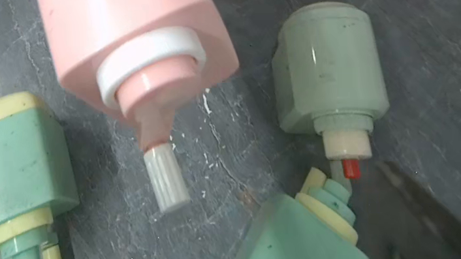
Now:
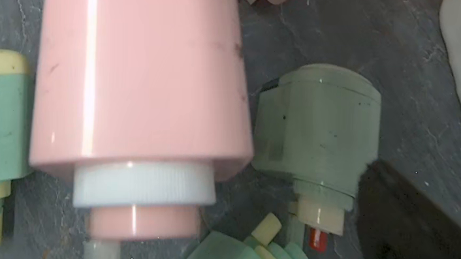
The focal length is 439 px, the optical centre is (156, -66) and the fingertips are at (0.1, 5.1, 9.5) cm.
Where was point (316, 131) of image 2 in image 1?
[313, 65]
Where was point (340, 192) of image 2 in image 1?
[354, 114]
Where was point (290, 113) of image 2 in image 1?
[290, 61]
